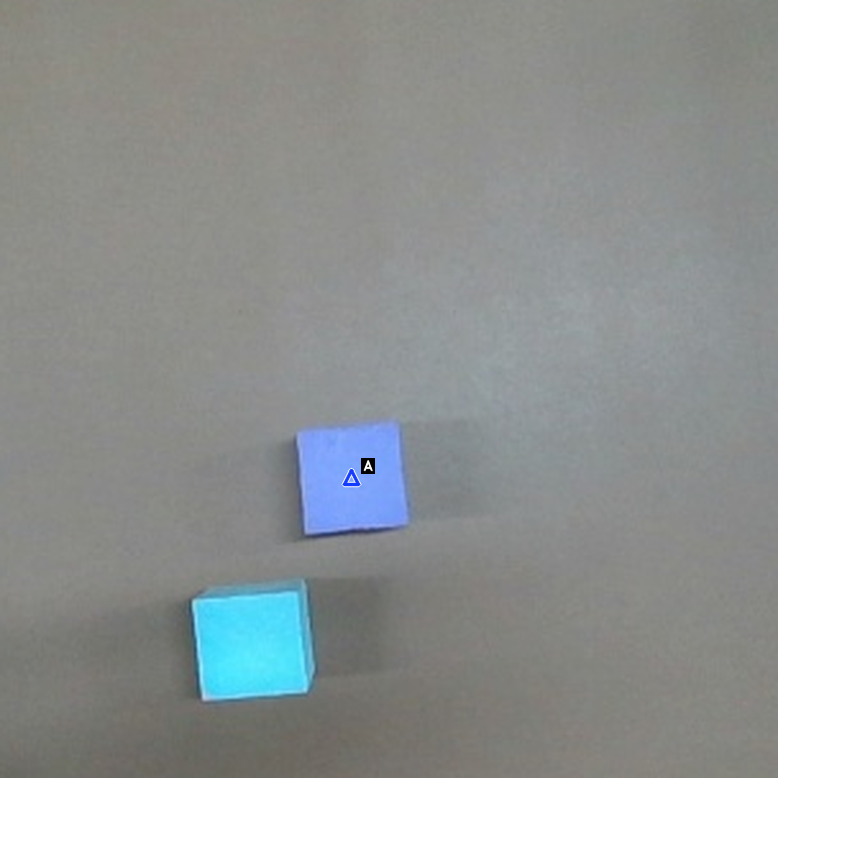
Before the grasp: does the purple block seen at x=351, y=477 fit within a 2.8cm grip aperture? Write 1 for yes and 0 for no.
0

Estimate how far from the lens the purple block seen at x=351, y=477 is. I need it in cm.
approx. 56.4cm

